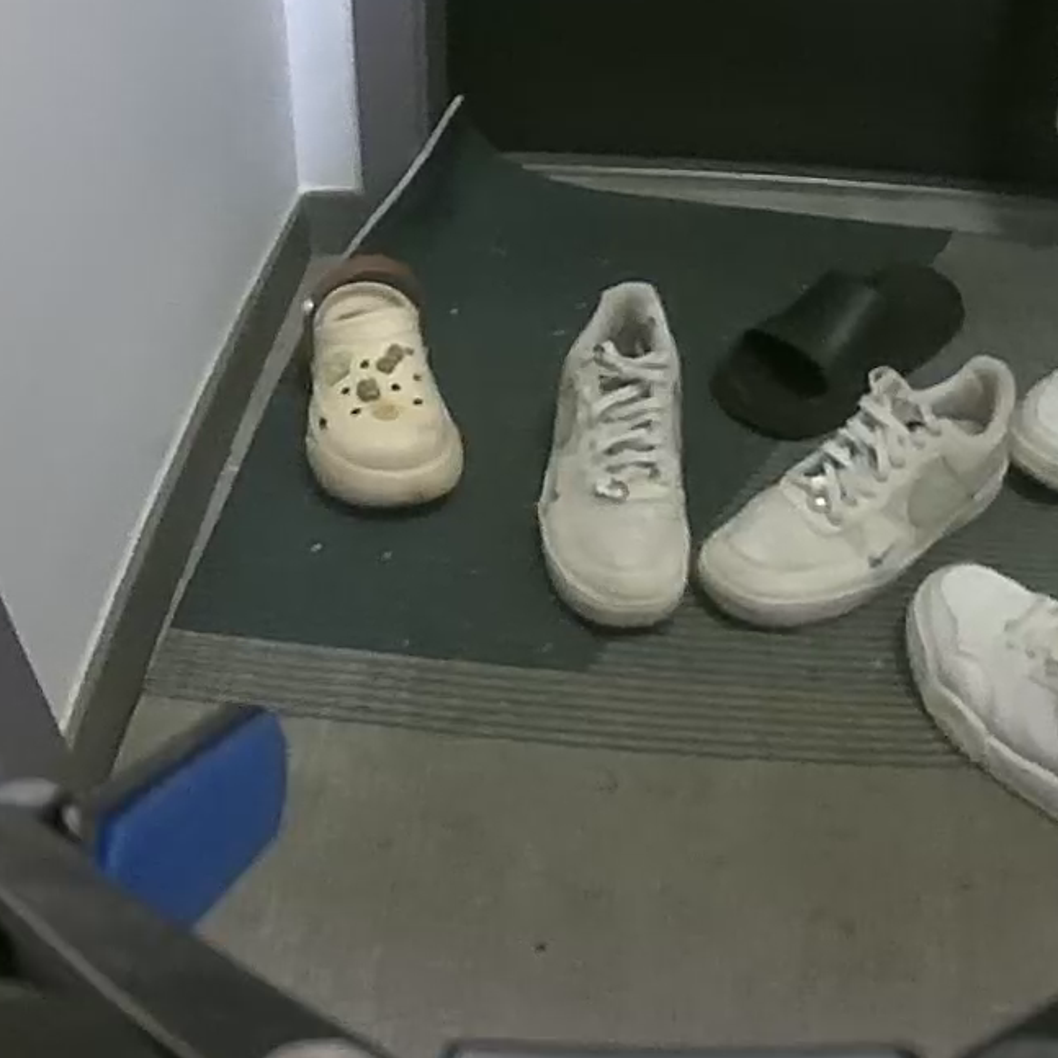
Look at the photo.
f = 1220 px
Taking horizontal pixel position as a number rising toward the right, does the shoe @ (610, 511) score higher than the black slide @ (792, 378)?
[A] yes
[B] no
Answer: [B]
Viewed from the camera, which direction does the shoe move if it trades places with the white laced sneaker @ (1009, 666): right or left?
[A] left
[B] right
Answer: [B]
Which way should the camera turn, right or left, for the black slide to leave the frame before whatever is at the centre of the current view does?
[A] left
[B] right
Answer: [A]
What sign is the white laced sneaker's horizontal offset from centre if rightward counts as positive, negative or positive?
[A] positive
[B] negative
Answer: [A]
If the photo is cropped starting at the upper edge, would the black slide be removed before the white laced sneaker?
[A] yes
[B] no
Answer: [A]
